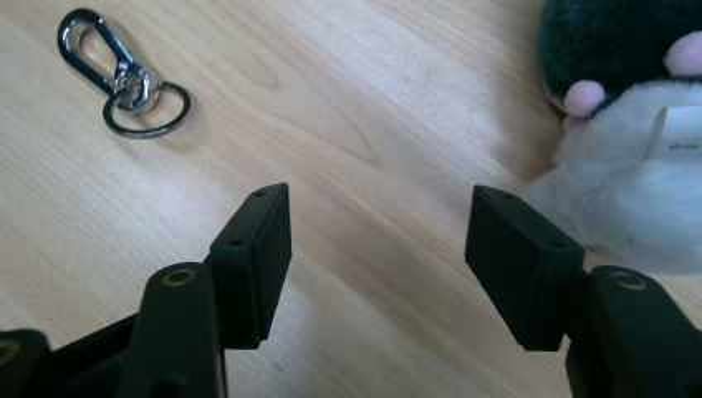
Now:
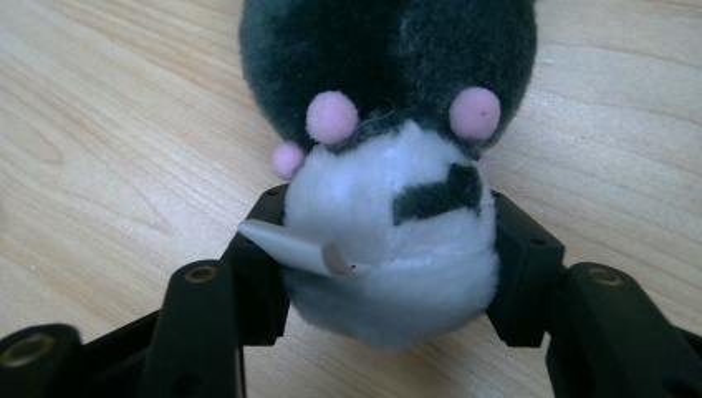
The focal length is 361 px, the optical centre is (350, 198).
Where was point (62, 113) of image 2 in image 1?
[286, 44]
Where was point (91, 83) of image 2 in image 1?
[321, 23]
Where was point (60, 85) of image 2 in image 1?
[289, 19]
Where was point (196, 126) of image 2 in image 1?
[418, 76]
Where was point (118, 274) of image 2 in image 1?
[318, 200]
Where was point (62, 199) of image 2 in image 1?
[271, 122]
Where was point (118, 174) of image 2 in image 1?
[334, 107]
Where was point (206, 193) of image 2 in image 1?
[421, 135]
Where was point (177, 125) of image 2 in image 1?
[401, 72]
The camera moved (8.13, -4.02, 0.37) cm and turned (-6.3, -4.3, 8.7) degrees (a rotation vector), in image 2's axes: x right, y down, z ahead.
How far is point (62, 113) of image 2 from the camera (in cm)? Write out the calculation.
Same point in image 1: (286, 44)
Lens distortion: small
Corrected for the turn = (286, 44) rotated by (6.3, 4.3, -8.7) degrees = (284, 7)
Disparity in x = 284 - 62 = 222 px
Pixels from centre = 284 - 350 = -66 px
Depth = (focal length · move right - pixels from centre · move ahead) / disparity = (361 · 8.13 - (-66) · 0.37) / 222 = (2934.93 - (-24.42)) / 222 = 2959.35 / 222 = 13.3 cm
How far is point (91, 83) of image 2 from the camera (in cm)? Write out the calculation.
Same point in image 1: (321, 23)
Lens distortion: small
Corrected for the turn = (321, 23) rotated by (6.3, 4.3, -8.7) degrees = (316, -23)
Disparity in x = 316 - 91 = 225 px
Pixels from centre = 316 - 350 = -34 px
Depth = (focal length · move right - pixels from centre · move ahead) / disparity = (361 · 8.13 - (-34) · 0.37) / 225 = (2934.93 - (-12.58)) / 225 = 2947.51 / 225 = 13.1 cm
